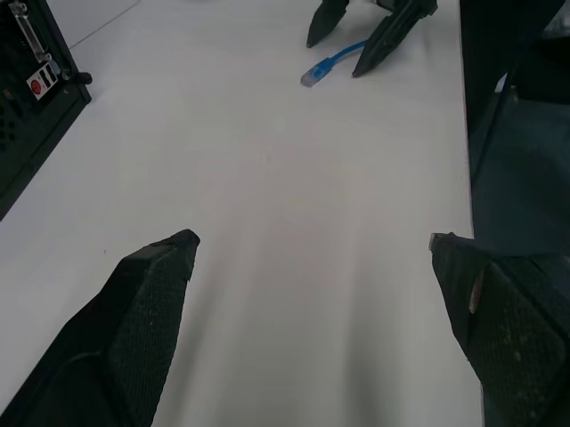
(1) Is the surface at <380, 177> in excess of 400 millimeters from the lens?
Solution: nope
(2) In this picture, how far from the camera is the surface at <88, 262>? Report lengths in millimetres. Digits only.
Solution: 190
(3) Estimate how far from the lens the surface at <331, 398> is. Report lengths in millimetres. Digits only.
Solution: 146
(4) Which object, the surface at <110, 254> or the surface at <98, 41>, has more distance to the camera?
Solution: surface at <98, 41>
(5) Checking: how far is the surface at <525, 266> from my camera right now? Report lengths in millimetres. Digits only.
Solution: 69
(6) How far away from the viewer does the surface at <313, 250> sit? Report lengths in millimetres. Digits only.
Solution: 194
